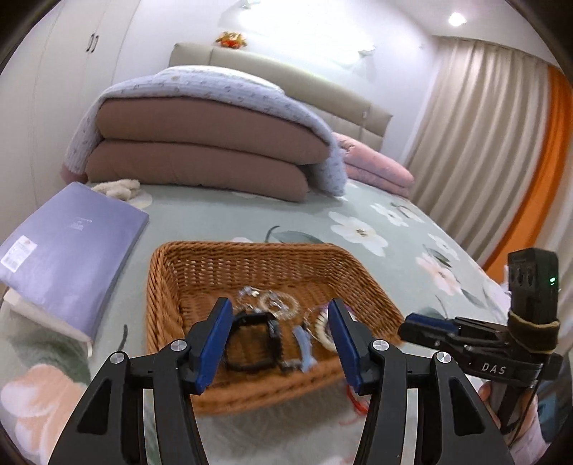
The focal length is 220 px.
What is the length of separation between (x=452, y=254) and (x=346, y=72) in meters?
1.658

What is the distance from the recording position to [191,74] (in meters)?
0.368

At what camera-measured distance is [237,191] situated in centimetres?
56.1

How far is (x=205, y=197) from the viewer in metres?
0.481

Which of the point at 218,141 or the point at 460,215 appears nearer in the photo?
the point at 218,141

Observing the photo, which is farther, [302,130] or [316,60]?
[316,60]

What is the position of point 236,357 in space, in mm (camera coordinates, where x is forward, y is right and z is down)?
(203, -47, 116)

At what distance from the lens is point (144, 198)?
0.403 meters

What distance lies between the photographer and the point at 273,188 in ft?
1.872

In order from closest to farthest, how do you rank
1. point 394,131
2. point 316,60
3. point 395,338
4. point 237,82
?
1. point 395,338
2. point 237,82
3. point 316,60
4. point 394,131

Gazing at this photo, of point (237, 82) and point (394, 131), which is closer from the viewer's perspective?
point (237, 82)

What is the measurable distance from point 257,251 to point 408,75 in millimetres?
2436

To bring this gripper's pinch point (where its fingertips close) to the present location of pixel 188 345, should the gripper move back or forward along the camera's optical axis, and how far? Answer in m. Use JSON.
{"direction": "back", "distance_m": 0.055}

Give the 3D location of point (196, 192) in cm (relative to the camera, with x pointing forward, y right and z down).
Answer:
(48.9, -20.2, -12.4)

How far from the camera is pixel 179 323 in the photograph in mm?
209

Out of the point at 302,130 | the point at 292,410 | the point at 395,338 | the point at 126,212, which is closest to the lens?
the point at 292,410

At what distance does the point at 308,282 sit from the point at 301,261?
38mm

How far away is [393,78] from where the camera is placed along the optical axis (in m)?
1.466

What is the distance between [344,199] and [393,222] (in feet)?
0.729

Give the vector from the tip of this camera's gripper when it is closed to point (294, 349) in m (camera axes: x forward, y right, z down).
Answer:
(0.099, 0.015, 0.083)

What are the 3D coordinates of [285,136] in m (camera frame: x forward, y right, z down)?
(0.519, 0.009, -0.279)

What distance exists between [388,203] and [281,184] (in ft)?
2.432

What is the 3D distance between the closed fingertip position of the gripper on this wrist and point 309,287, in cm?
20.2

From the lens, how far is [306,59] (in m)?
1.289

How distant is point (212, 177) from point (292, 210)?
0.220m

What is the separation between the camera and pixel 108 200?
0.294 m

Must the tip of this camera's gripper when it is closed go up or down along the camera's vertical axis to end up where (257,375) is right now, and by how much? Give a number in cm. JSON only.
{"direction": "down", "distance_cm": 8.9}
